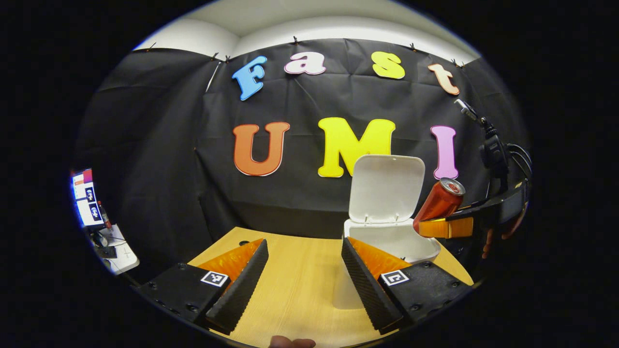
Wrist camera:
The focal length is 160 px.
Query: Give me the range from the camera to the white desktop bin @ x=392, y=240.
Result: roughly 33.6 cm
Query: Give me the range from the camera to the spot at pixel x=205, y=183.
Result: roughly 63.9 cm
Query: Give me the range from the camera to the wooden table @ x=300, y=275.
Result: roughly 40.1 cm
